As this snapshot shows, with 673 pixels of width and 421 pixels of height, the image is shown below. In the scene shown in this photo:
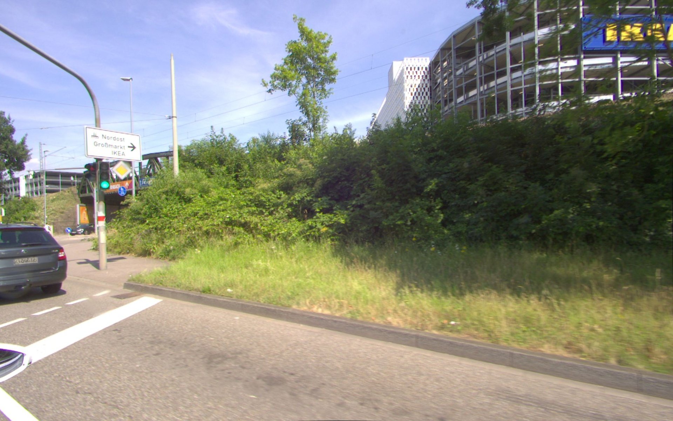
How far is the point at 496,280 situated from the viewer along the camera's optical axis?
6.37 m

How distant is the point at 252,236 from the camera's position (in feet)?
38.3

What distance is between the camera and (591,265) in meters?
7.39

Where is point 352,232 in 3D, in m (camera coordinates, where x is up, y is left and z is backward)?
(-0.44, -0.44, -10.09)

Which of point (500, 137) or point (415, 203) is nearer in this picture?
point (415, 203)

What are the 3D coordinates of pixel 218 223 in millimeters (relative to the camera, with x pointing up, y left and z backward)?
(-215, 4072, -11871)

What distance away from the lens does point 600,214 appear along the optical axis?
28.9ft

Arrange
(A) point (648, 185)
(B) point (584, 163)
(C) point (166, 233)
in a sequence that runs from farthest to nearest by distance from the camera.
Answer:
(C) point (166, 233)
(B) point (584, 163)
(A) point (648, 185)

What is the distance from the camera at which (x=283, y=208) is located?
12.2 metres

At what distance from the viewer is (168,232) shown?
14308mm

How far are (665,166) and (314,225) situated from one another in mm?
10062

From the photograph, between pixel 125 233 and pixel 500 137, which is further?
pixel 125 233

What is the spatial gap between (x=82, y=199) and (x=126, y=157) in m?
51.3

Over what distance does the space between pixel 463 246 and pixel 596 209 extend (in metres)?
3.30

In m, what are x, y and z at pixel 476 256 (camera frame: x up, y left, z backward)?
(-0.91, -3.34, -8.21)

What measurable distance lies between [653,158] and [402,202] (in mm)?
7186

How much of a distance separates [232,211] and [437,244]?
22.3 ft

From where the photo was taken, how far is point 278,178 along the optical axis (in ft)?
47.0

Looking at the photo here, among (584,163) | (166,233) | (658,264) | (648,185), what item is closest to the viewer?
(658,264)

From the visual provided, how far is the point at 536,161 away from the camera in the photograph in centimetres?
1080

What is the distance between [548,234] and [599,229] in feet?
4.01

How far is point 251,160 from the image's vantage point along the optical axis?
18.8 meters

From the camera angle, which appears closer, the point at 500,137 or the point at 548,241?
the point at 548,241
